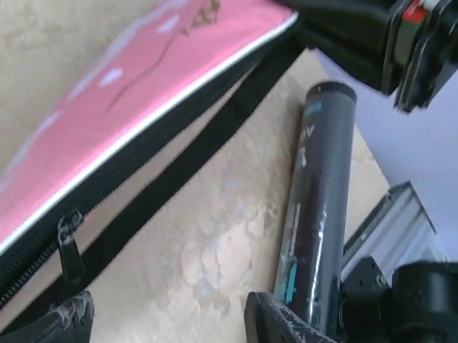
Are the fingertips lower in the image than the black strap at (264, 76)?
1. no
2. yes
2
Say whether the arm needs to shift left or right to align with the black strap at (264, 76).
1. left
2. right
2
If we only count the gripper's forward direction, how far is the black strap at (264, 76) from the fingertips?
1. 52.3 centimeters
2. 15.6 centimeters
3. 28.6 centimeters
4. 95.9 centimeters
2
